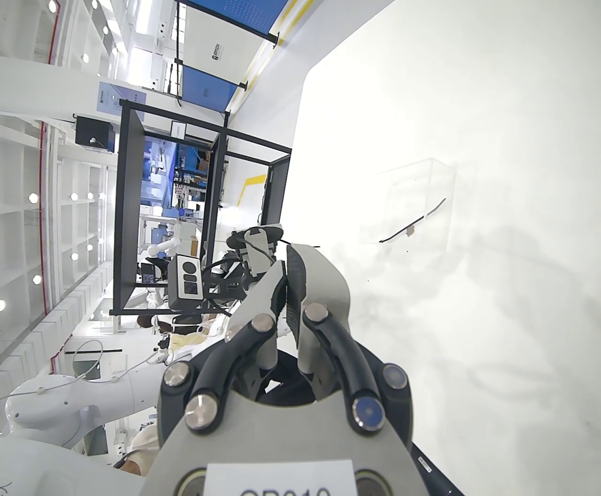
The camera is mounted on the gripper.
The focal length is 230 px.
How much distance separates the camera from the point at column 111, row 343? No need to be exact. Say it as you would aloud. Three hundred forty-three centimetres.
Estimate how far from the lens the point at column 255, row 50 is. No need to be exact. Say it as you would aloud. Three hundred seven centimetres.
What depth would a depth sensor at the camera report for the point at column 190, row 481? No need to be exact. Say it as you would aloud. Four centimetres.
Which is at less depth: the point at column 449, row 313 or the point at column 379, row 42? The point at column 449, row 313.
